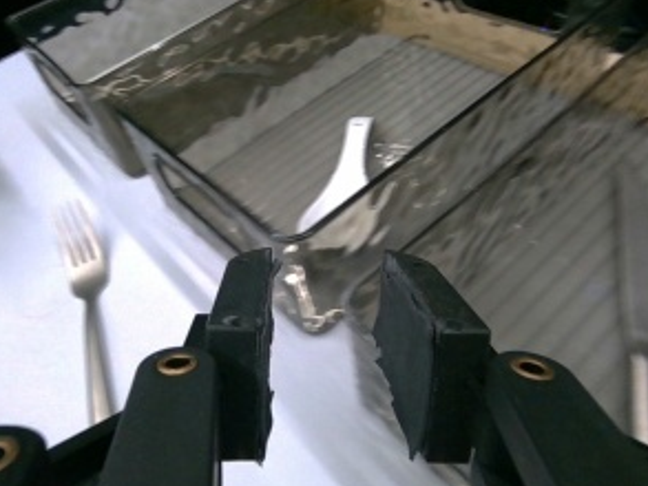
- From where this photo was taken, how far away is the surface at 175,208? Report lengths in centimetres. A rough figure will do. Digits only.
= 29
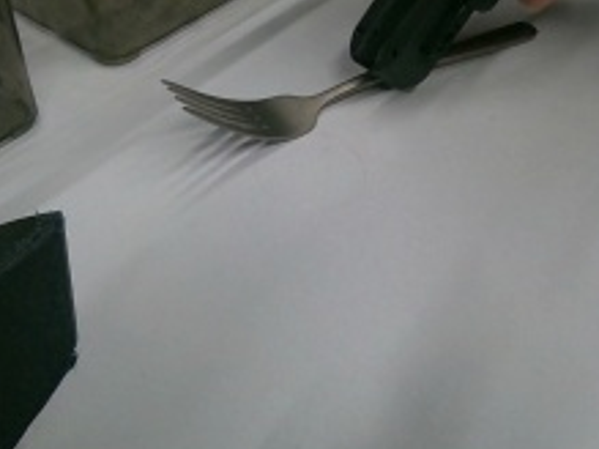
- From where this photo was taken, how far away is the surface at 430,171? Report lengths in centimetres. A rough figure will do. Digits only.
= 22
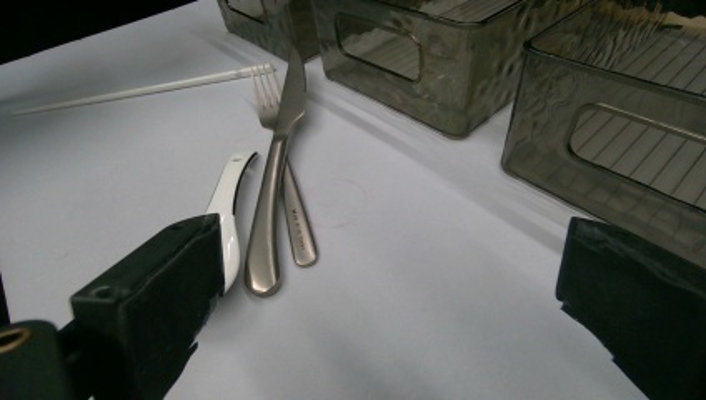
- From where this photo was taken, how far away is the surface at 82,170? Report lengths in centimetres. A rough figure will do. Digits only.
= 27
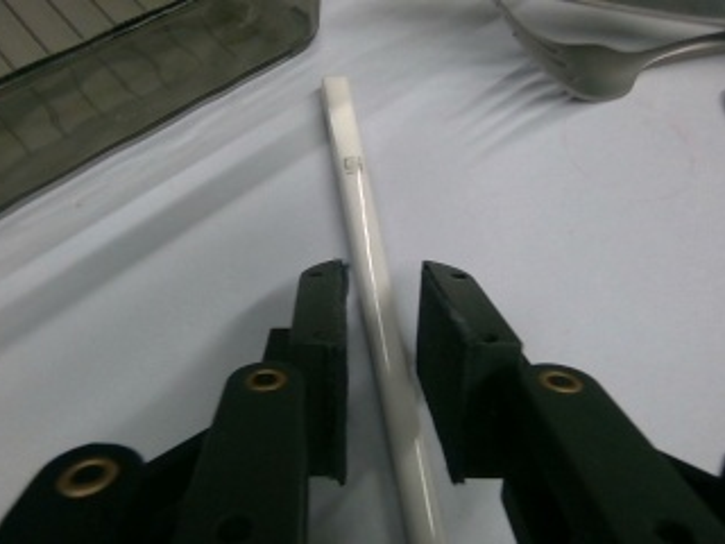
- From where this photo was taken, how far away is the surface at 352,211? Report lengths in centimetres. A rough figure will do. Digits only.
= 13
